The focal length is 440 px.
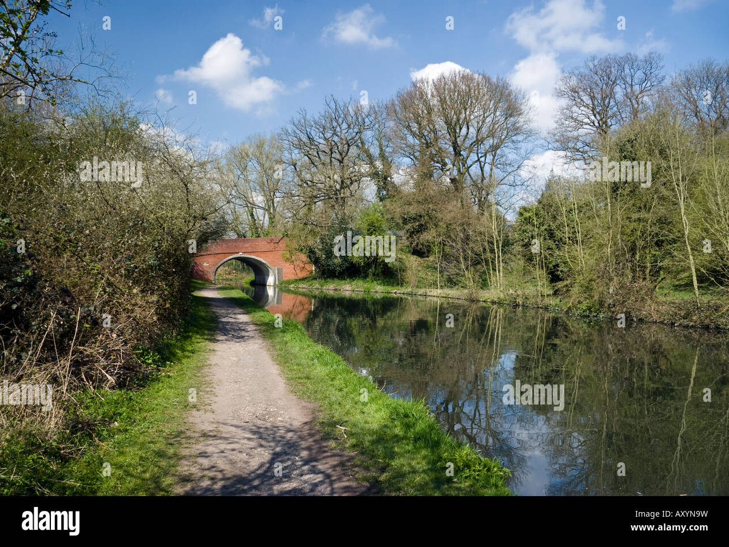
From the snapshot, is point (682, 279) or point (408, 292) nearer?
point (682, 279)

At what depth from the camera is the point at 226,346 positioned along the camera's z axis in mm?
10690

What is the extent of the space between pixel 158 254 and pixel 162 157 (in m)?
3.12

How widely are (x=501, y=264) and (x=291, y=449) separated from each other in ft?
74.6

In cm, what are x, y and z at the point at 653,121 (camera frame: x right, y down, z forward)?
(1222, -645, 1871)

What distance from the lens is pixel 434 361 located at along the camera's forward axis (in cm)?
1085

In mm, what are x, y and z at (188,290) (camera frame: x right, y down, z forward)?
(-6285, 625, 15849)

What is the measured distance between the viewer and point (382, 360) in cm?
1105

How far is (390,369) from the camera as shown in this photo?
1003 cm

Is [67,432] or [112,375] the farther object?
[112,375]

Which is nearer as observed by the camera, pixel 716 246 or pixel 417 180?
pixel 716 246

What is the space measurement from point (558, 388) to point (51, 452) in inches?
323

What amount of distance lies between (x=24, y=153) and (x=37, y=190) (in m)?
2.22

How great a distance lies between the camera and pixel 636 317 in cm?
1729

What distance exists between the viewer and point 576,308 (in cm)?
1977

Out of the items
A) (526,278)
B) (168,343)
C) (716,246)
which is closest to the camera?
(168,343)

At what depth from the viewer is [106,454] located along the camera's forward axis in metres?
4.42

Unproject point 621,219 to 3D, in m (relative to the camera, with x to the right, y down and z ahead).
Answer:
(10.65, -2.24, 18.29)

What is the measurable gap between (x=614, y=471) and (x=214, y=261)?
39.0 metres

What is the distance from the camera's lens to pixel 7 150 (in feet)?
30.3

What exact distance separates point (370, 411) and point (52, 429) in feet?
12.2

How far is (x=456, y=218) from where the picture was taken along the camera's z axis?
27.9 metres
